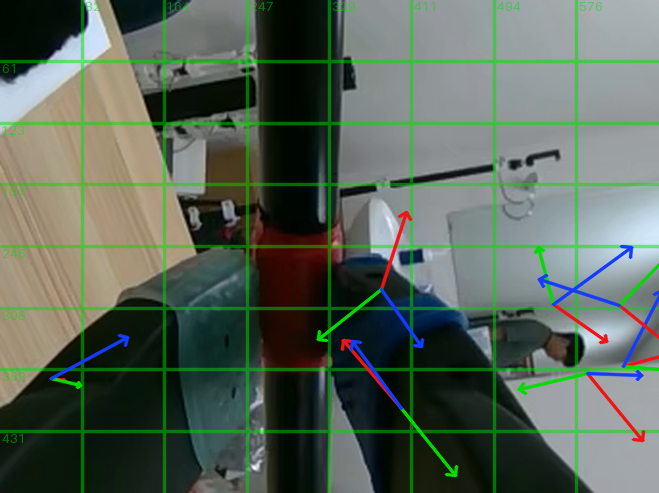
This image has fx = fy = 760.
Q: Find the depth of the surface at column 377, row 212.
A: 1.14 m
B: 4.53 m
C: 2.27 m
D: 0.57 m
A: C: 2.27 m
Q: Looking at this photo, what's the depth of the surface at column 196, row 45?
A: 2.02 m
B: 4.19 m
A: A: 2.02 m
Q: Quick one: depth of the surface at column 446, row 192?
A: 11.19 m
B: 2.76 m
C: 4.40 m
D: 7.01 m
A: B: 2.76 m
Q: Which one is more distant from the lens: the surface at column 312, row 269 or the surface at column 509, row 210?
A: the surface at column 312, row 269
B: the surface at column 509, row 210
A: B: the surface at column 509, row 210
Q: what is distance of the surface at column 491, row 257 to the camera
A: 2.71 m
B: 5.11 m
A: A: 2.71 m
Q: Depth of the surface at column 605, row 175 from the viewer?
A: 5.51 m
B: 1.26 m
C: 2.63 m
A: C: 2.63 m
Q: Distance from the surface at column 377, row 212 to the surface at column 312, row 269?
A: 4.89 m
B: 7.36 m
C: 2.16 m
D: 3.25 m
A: C: 2.16 m
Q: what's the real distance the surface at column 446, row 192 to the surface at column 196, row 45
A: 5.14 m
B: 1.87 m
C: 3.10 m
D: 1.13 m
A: D: 1.13 m
